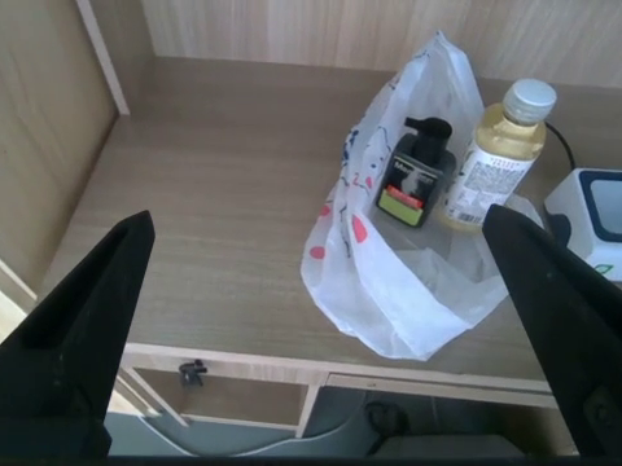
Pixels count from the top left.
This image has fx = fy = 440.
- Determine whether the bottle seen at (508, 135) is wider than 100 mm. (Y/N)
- N
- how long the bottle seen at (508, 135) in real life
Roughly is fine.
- 175 mm
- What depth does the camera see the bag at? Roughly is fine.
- 366 mm
